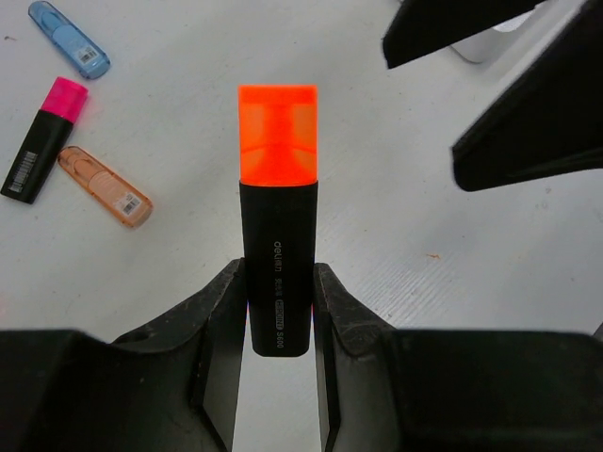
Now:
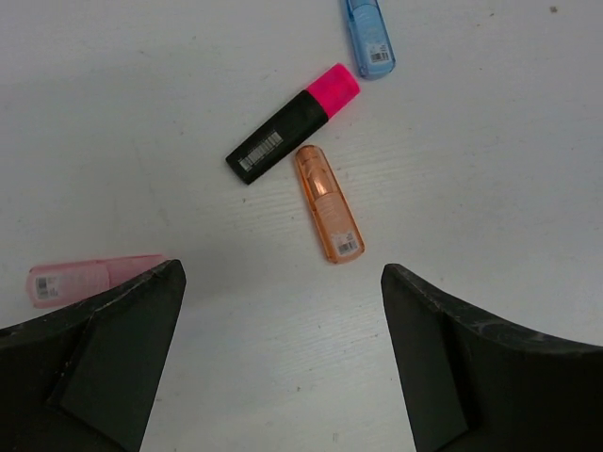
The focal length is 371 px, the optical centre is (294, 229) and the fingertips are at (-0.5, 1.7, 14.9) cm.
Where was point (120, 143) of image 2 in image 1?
out of view
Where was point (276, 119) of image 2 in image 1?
[26, 143]
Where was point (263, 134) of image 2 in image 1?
[20, 158]
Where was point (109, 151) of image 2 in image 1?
out of view
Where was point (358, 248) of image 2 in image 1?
[141, 202]
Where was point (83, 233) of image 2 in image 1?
out of view
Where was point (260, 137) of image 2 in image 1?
[19, 162]
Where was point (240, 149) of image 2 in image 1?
[8, 179]
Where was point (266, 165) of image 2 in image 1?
[37, 180]
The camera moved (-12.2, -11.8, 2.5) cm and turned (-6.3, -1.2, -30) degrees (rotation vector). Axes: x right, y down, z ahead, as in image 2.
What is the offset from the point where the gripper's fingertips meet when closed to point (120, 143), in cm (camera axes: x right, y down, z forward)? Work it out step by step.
Same point in image 1: out of view, so can't triangulate
Depth ≈ 24.7 cm
Right of the camera = (x - centre x) × depth / focal length = (120 - 294) × 24.7 / 371 = -11.6 cm
Down from the camera = (y - centre y) × depth / focal length = (143 - 229) × 24.7 / 371 = -5.7 cm
From the fingertips = (right, down, depth) - fingertips = (-11.6, -5.7, 24.7) - (-0.5, 1.7, 14.9) = (-11.1, -7.4, 9.8) cm
Would the fingertips close on that exact spot? no
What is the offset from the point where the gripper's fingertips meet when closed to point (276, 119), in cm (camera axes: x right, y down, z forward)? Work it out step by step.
Same point in image 1: (26, 143)
Lens distortion: small
Corrected for the turn = (26, 143) rotated by (6.3, 1.2, 30) degrees = (116, -25)
Disparity in x = 116 - 276 = -160 px
Pixels from centre = 116 - 294 = -178 px
Depth = (focal length × move right - pixels from centre × move ahead) / disparity = (371 × (-12.2) - (-178) × 2.5) / (-160) = (-4526.2 - (-445)) / (-160) = -4081.2 / (-160) = 25.5 cm
Right of the camera = (x - centre x) × depth / focal length = (276 - 294) × 25.5 / 371 = -1.2 cm
Down from the camera = (y - centre y) × depth / focal length = (119 - 229) × 25.5 / 371 = -7.6 cm
From the fingertips = (right, down, depth) - fingertips = (-1.2, -7.6, 25.5) - (-0.5, 1.7, 14.9) = (-0.7, -9.3, 10.6) cm
Would the fingertips close on that exact spot? no
